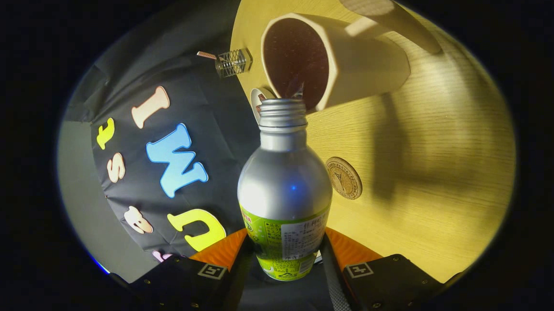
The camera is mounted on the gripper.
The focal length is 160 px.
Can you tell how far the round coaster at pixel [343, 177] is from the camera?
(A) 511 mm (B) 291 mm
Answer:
(B)
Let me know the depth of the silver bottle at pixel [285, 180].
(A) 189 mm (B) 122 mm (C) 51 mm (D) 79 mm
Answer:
(D)
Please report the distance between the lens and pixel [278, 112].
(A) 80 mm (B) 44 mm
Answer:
(A)
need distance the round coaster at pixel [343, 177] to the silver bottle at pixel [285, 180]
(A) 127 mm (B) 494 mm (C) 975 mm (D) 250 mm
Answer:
(D)
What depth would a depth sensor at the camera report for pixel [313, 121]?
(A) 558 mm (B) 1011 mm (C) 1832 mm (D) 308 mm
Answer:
(D)
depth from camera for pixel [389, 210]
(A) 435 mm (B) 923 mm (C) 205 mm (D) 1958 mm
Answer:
(C)
